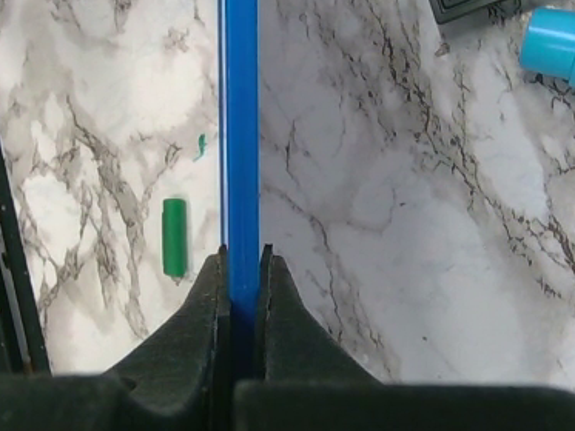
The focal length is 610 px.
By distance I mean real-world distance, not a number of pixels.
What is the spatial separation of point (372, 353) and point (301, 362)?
0.223 metres

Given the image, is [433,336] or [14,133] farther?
[14,133]

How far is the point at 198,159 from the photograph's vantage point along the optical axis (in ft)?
1.068

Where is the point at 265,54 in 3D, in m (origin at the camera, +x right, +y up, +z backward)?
(-0.011, 0.082, -0.304)

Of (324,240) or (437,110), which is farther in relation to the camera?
(324,240)

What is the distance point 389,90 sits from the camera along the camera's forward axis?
0.927 feet

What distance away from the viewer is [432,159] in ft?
0.914

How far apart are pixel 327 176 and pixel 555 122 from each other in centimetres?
10.5

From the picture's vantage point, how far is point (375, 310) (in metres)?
0.297

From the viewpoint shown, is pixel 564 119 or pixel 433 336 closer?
pixel 564 119

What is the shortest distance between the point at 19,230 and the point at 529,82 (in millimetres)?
311

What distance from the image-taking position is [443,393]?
3.6cm

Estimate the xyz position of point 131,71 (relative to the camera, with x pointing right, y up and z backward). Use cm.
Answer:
(-8.8, 8.1, -33.6)

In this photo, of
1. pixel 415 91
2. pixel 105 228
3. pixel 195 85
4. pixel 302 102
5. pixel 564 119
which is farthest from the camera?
pixel 105 228

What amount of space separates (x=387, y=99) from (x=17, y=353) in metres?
0.290

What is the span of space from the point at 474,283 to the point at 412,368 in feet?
0.168

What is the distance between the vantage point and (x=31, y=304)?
1.264ft

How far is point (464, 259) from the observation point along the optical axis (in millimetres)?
278

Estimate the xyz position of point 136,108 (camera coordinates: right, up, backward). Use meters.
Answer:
(-0.085, 0.060, -0.338)

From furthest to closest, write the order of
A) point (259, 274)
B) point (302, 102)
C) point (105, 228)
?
point (105, 228) → point (302, 102) → point (259, 274)

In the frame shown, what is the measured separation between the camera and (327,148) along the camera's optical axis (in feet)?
0.974

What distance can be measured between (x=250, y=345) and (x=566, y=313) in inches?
8.45

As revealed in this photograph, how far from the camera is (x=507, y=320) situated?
10.79 inches
